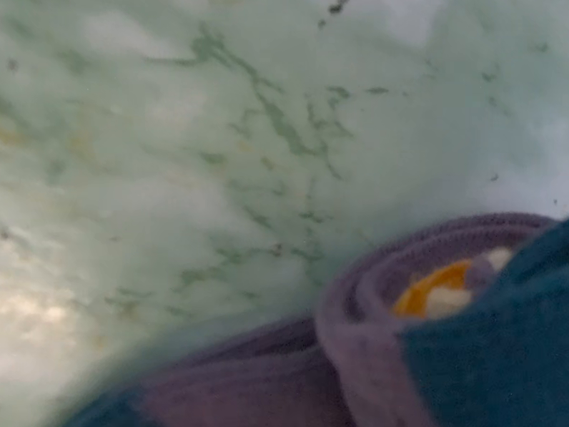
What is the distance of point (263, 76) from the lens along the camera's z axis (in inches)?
3.48

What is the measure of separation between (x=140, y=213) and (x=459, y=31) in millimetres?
65

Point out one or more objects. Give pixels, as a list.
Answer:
- socks (424,372)

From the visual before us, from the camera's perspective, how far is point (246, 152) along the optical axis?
0.301 ft

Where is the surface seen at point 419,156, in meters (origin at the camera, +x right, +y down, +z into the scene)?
(0.027, -0.011, 0.095)

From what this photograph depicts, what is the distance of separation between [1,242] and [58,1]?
35mm

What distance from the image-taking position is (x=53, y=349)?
9.8 cm

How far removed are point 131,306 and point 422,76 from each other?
2.54 inches

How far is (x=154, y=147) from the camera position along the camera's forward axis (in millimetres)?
90

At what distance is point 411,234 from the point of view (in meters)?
0.099

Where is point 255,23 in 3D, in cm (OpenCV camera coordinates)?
(-0.4, -3.0, 8.6)

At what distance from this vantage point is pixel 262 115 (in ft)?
0.296

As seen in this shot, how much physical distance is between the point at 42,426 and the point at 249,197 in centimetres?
4.9

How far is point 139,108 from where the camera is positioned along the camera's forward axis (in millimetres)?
88

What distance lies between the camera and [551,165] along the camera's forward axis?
0.098 meters
